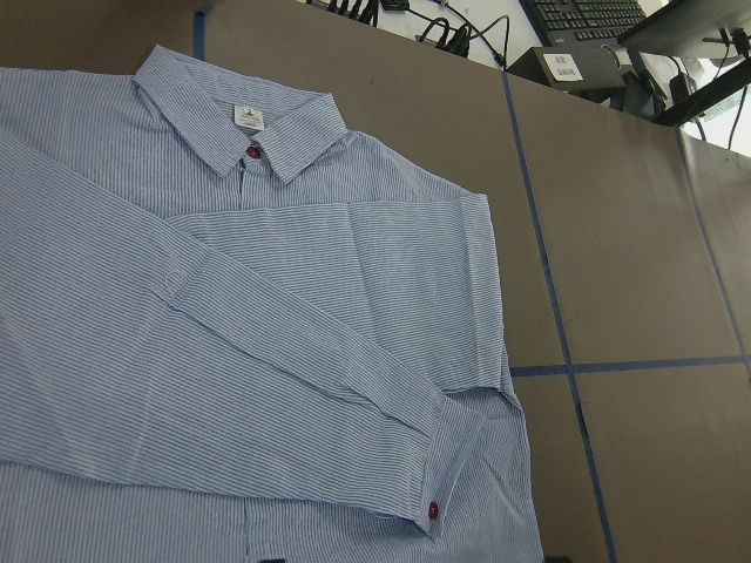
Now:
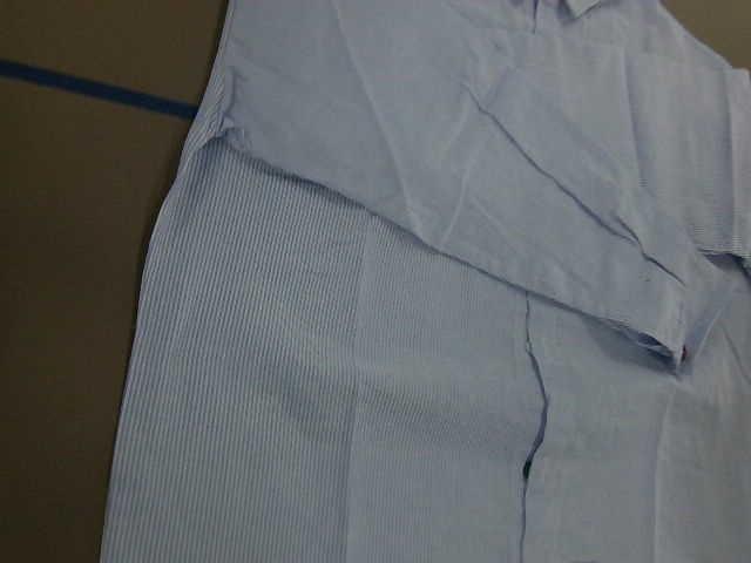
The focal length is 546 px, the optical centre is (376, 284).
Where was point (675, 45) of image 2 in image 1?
[405, 185]
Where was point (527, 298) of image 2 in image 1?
[244, 504]
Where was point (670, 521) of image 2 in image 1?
out of view
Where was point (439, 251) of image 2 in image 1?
[126, 483]
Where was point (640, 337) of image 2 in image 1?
[378, 513]
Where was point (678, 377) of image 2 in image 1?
[431, 537]
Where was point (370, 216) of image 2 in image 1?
[25, 470]
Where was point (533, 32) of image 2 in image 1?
[238, 207]
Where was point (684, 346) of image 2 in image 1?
[433, 504]
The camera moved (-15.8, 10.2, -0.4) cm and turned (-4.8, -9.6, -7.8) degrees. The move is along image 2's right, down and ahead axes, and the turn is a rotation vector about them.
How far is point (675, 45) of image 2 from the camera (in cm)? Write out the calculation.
Same point in image 1: (405, 185)
Lens distortion: small
Without the rotation = (405, 185) rotated by (4.8, 9.6, 7.8) degrees = (517, 145)
Parallax in x = 517 − 675 = -158 px
Pixels from centre = 517 − 376 = 141 px
Depth = (focal length × move right − pixels from centre × move ahead) / parallax = (546 × (-15.8) − 141 × (-0.4)) / (-158) = (-8626.8 − (-56.4)) / (-158) = -8570.4 / (-158) = 54.2 cm
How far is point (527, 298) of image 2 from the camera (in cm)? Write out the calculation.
Same point in image 1: (244, 504)
Lens distortion: small
Without the rotation = (244, 504) rotated by (4.8, 9.6, 7.8) degrees = (316, 434)
Parallax in x = 316 − 527 = -211 px
Pixels from centre = 316 − 376 = -60 px
Depth = (focal length × move right − pixels from centre × move ahead) / parallax = (546 × (-15.8) − (-60) × (-0.4)) / (-211) = (-8626.8 − 24) / (-211) = -8650.8 / (-211) = 41.0 cm
